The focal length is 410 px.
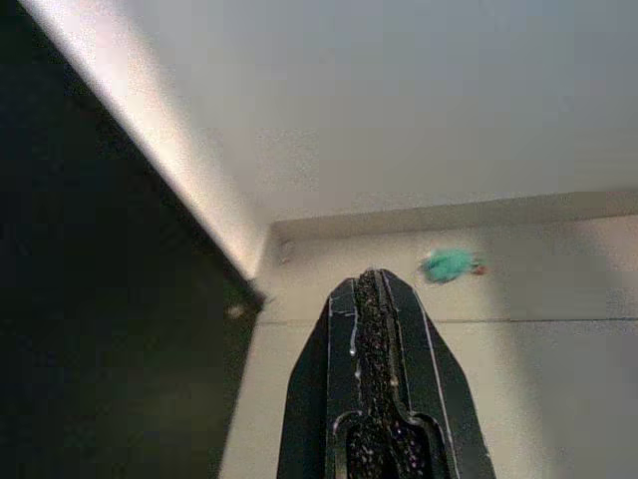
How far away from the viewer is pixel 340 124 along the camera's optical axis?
2.700 ft

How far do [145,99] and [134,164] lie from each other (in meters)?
0.133

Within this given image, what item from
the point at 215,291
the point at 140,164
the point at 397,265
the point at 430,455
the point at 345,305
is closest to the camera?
the point at 430,455

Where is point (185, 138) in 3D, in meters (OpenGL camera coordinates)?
(-0.271, 0.195, -0.805)

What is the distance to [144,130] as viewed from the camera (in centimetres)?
70.3

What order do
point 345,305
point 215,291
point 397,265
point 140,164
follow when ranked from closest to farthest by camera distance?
point 345,305
point 140,164
point 215,291
point 397,265

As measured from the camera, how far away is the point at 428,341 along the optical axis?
7.9 centimetres

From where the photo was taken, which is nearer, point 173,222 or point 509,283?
point 173,222

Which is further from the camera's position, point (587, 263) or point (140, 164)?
point (587, 263)

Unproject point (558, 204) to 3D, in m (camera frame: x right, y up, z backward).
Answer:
(0.535, 0.073, -0.920)

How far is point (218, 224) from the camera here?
0.889 m

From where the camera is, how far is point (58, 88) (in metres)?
0.537

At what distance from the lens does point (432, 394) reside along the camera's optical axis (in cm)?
6.8

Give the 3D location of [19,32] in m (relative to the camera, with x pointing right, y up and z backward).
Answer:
(-0.369, 0.248, -0.495)

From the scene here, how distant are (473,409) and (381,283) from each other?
1.32 inches

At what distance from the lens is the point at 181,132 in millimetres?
797

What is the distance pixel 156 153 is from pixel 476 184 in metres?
0.665

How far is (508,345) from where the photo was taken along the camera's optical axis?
822 mm

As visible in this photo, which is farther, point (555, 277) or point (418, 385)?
point (555, 277)

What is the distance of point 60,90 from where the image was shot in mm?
540

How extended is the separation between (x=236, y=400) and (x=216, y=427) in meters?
0.079

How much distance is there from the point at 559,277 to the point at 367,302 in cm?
93.1
